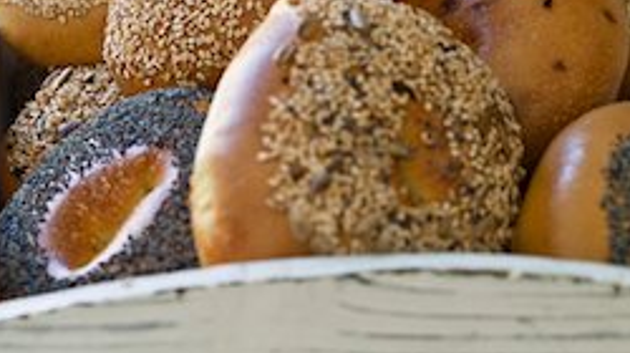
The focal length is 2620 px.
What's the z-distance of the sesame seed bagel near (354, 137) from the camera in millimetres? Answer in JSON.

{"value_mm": 851}

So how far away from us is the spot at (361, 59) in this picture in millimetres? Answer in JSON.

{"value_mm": 865}

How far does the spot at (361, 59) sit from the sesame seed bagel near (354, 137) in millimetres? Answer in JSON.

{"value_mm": 28}

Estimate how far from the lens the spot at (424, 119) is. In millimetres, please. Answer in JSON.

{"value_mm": 865}

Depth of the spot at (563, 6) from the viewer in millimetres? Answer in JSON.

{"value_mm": 921}

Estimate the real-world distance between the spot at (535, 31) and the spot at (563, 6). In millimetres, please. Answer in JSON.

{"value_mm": 14}

